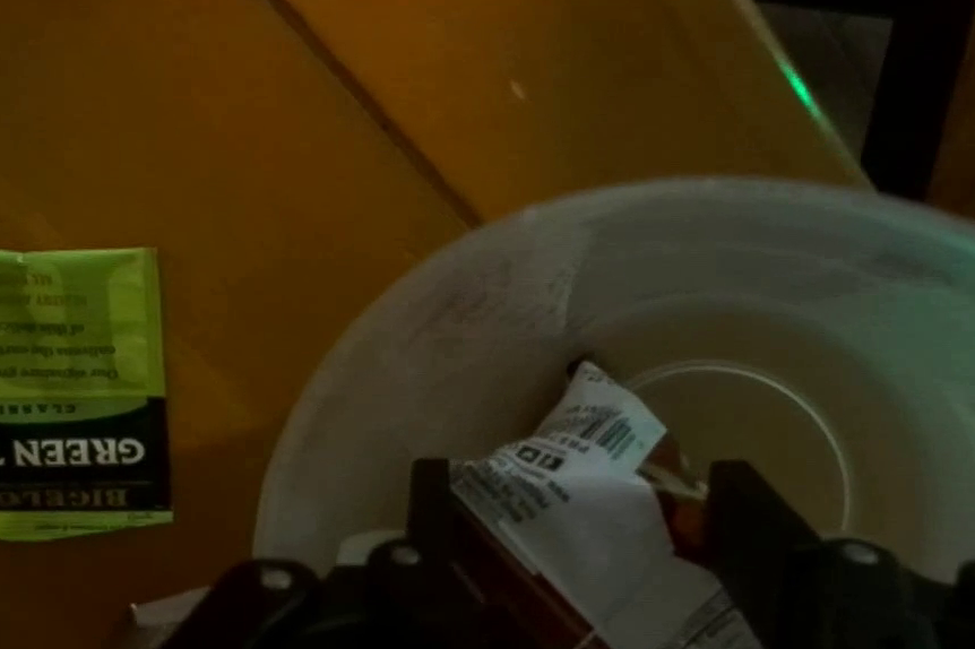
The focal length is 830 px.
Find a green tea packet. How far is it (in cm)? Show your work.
Location: (13, 384)
Edge pixels: (6, 252), (22, 542)
Apparent span = √((22 - 6)² + (542 - 252)²) = 290 px
True span ≈ 7.5 cm
Depth = focal length × true span / apparent span = 830 × 7.5 / 290 = 21.5 cm
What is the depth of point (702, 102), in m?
0.206
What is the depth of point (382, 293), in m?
0.210
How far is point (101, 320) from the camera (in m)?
0.202
